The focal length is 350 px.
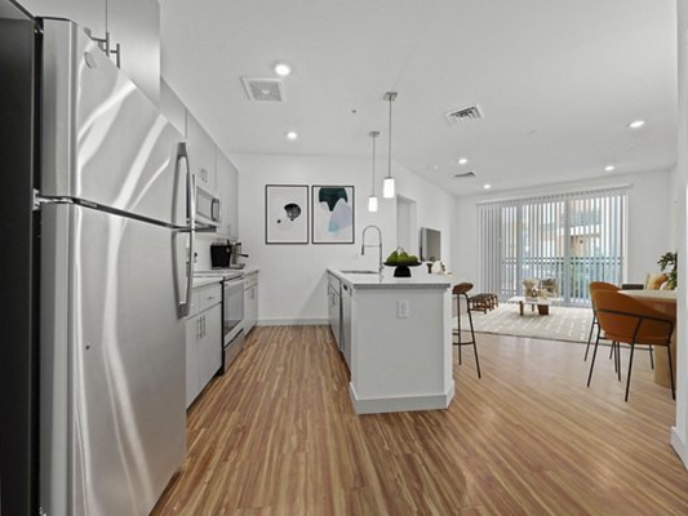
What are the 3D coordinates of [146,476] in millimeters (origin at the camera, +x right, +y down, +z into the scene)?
(-802, 889, 1405)

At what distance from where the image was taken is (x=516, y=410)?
2.56 meters

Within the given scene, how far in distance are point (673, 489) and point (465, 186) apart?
24.2 ft

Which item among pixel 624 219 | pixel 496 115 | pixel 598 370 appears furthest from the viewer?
pixel 624 219

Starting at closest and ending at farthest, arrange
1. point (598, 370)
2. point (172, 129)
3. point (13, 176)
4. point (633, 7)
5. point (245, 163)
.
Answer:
point (13, 176), point (172, 129), point (633, 7), point (598, 370), point (245, 163)

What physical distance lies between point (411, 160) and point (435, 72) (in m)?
2.99

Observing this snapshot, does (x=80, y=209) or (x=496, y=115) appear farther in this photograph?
(x=496, y=115)

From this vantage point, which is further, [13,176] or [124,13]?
[124,13]

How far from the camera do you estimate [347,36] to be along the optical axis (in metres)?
2.73

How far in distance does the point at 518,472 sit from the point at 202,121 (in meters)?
4.72

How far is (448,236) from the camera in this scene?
360 inches

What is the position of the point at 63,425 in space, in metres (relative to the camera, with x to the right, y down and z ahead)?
(-0.79, 0.47, 0.97)

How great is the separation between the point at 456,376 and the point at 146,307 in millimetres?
2814

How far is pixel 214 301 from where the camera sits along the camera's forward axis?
307 cm

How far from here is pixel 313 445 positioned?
81.7 inches

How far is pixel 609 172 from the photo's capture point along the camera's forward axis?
7.16 metres

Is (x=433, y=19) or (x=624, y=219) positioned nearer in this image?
(x=433, y=19)

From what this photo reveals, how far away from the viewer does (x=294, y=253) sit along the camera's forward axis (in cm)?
584

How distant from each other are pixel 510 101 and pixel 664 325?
2617mm

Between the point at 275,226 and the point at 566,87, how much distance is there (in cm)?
423

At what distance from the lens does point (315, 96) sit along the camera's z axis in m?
3.71

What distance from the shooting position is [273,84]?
3.44 metres

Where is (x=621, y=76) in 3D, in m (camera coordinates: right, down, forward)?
(2.65, -1.74, 3.39)
